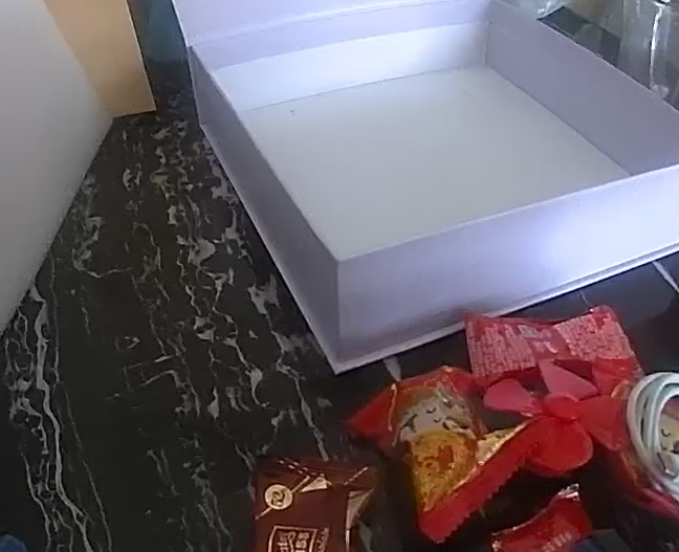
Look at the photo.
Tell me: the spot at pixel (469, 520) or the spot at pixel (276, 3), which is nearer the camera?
The spot at pixel (469, 520)
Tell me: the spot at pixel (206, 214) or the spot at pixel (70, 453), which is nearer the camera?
The spot at pixel (70, 453)
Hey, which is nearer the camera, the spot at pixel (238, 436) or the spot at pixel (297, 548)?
The spot at pixel (297, 548)
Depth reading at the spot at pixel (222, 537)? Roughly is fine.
About 21 cm
